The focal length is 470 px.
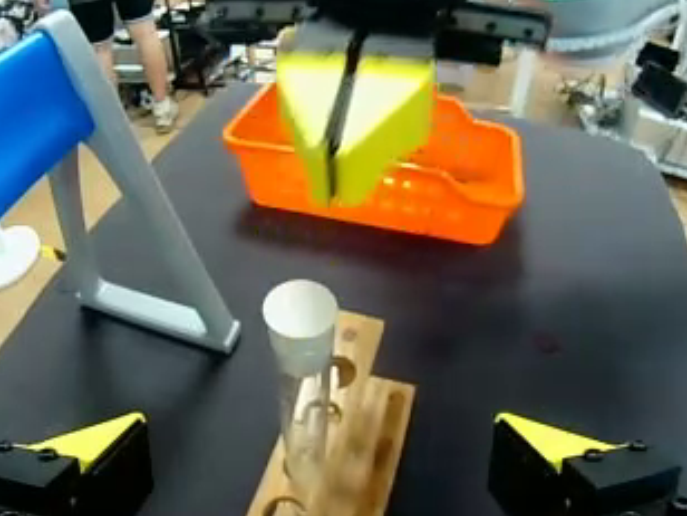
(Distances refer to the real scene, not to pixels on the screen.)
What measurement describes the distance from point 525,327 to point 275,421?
0.746 ft

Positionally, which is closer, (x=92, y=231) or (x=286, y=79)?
(x=286, y=79)

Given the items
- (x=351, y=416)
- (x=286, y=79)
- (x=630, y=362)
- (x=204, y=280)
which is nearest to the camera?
(x=286, y=79)

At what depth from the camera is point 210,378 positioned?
0.36 m

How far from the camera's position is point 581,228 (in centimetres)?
48.8

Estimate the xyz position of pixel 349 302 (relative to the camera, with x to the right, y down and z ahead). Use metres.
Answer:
(0.005, 0.039, 0.416)

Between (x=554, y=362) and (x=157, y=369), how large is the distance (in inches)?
13.09

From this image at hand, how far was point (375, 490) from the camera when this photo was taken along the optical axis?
28.6 cm

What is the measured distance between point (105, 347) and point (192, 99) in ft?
7.42

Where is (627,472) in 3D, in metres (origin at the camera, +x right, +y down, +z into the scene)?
(0.049, 0.037, 0.065)

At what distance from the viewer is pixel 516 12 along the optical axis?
0.15 metres

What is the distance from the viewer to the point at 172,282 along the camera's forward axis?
0.43m

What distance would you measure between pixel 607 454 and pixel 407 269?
1.221 ft

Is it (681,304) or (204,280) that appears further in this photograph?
(681,304)

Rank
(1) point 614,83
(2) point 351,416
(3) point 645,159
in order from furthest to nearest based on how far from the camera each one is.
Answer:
1. (1) point 614,83
2. (3) point 645,159
3. (2) point 351,416

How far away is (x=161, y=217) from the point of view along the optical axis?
0.29 m

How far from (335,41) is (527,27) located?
0.253ft

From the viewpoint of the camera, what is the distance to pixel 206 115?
2.151ft

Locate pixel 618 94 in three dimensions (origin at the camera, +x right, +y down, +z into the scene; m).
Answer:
(1.498, -0.863, 2.137)

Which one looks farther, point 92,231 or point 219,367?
point 92,231

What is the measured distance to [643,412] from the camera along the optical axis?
32.9 centimetres

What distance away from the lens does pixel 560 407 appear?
34.0cm

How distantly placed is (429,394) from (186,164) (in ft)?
1.33
